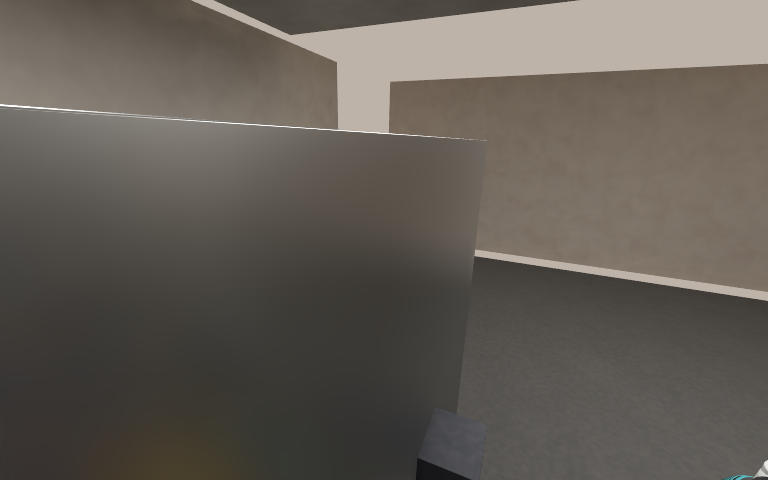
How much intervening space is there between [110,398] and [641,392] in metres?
4.217

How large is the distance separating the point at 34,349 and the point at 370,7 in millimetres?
3655

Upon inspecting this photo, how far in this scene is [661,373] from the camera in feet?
11.218

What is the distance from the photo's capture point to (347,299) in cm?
48.4

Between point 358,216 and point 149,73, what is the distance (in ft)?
11.024

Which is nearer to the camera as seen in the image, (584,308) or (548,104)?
(584,308)

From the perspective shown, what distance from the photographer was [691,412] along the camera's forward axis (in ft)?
9.597

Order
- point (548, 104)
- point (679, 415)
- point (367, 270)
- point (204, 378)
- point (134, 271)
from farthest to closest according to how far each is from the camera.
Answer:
point (548, 104)
point (679, 415)
point (367, 270)
point (204, 378)
point (134, 271)

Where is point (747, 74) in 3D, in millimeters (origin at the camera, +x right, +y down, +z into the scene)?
(5482, -2496, 4874)

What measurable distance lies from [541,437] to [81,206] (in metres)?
3.291

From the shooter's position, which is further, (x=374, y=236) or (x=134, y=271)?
(x=374, y=236)

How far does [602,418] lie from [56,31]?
5180 mm

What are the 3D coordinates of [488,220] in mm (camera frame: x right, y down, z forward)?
(2246, -419, 6945)

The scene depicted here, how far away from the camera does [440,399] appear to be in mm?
1524

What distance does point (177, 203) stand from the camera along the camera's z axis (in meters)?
0.224

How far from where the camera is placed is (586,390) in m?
3.156

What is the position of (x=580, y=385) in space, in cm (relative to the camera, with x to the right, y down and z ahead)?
(195.8, 145.0, 322.0)

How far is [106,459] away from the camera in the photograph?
0.670ft

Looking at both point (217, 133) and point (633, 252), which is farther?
point (633, 252)

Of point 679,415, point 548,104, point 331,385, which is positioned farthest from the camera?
point 548,104

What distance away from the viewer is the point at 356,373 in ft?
1.819

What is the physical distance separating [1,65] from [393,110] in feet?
19.691

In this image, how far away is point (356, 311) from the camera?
20.45 inches
